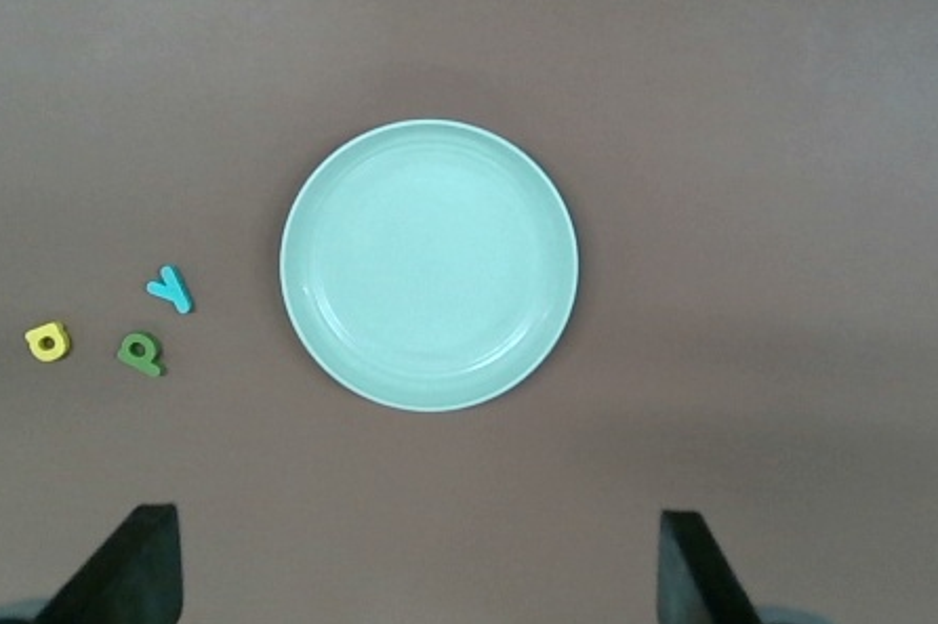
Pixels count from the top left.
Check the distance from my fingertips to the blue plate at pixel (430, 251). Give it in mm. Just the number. 404
